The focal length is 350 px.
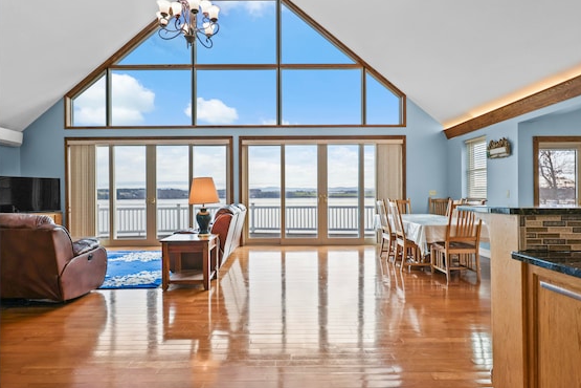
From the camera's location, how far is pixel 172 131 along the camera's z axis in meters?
7.33

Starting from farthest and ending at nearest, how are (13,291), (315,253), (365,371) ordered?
1. (315,253)
2. (13,291)
3. (365,371)

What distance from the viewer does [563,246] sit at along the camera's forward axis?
58.1 inches

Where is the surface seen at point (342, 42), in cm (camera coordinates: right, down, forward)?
(104, -303, 712)

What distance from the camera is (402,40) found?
18.2 feet

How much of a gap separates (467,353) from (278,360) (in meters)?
1.28

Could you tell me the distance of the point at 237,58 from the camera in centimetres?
737

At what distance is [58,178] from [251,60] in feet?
15.3

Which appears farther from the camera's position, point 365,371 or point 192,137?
point 192,137

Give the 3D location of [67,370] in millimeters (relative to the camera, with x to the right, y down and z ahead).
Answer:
(-1406, 1112, 2224)

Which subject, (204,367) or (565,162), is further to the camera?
(565,162)

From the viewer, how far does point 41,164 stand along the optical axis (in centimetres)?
732

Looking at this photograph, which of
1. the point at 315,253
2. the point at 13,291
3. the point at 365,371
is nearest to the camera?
the point at 365,371

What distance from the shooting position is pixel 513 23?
3.98 metres

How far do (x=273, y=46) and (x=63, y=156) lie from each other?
4.91m

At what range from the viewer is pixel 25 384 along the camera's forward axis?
6.80 feet

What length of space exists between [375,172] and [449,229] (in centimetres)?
318

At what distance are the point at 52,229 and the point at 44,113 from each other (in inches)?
207

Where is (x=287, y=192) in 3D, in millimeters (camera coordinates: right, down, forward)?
(-69, -32, 7453)

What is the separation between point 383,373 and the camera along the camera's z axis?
7.10 feet

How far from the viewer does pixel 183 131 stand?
732 centimetres

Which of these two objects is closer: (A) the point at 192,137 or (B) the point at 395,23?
(B) the point at 395,23

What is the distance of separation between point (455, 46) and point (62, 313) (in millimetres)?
5608
